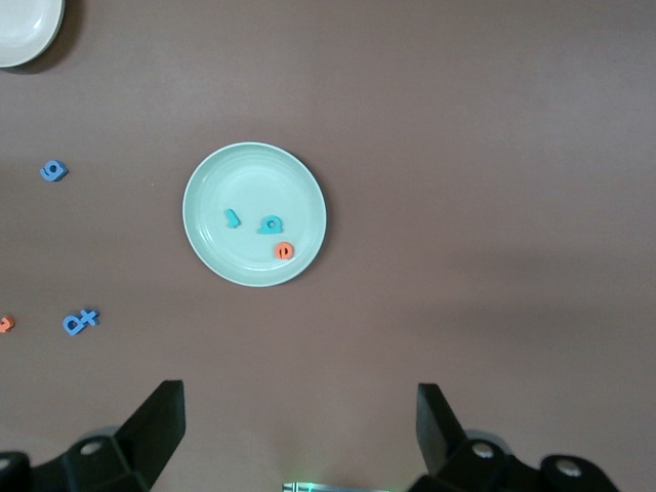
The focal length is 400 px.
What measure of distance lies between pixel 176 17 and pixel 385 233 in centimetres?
39.7

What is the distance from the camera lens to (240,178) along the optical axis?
0.549 m

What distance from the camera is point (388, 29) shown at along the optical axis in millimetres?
496

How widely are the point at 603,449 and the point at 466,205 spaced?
441 millimetres

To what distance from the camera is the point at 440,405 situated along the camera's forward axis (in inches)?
5.03

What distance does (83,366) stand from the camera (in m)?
0.647

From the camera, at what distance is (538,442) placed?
0.611 m

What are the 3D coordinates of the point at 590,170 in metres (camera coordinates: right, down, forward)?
(0.341, -0.101, 0.515)

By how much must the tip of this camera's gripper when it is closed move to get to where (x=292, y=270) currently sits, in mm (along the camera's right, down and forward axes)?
(-43, -28, 394)

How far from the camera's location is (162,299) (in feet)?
1.994

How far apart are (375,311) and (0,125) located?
23.70 inches

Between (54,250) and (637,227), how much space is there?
0.838 meters

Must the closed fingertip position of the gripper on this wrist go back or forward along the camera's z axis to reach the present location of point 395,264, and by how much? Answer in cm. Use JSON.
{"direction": "forward", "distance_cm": 40.1}

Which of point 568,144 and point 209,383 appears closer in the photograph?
point 568,144

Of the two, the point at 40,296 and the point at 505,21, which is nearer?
the point at 505,21

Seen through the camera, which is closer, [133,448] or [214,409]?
[133,448]

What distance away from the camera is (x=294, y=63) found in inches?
20.24

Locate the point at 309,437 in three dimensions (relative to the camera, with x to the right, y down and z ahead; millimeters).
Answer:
(-35, 309, 644)

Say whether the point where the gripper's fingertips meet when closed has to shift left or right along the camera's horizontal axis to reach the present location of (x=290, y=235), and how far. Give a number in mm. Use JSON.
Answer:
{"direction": "left", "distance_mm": 46}

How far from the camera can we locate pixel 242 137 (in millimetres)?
541

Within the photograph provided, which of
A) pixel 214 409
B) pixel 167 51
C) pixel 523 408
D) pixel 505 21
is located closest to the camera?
pixel 505 21

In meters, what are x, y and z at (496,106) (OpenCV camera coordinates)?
(0.213, -0.182, 0.507)

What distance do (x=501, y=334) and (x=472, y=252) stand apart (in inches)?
5.23

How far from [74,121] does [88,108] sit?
0.097 feet

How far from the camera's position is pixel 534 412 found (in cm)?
60.0

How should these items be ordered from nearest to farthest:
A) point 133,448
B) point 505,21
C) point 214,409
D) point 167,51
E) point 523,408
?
point 133,448, point 505,21, point 167,51, point 523,408, point 214,409

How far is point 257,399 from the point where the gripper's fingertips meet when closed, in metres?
0.516
